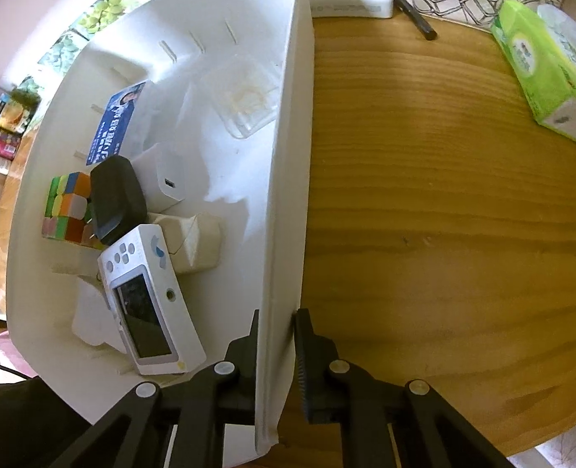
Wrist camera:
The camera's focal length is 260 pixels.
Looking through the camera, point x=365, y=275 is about 35.0 cm away.
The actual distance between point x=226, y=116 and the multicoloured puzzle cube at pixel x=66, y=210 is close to 33.7 cm.
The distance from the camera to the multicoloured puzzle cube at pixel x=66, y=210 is 33.2 cm.
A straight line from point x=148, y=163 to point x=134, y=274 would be 18.3 cm long.
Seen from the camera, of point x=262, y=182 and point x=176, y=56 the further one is point x=176, y=56.
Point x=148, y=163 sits 37.0 cm from the camera.
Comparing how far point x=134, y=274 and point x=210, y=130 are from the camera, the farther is point x=210, y=130.
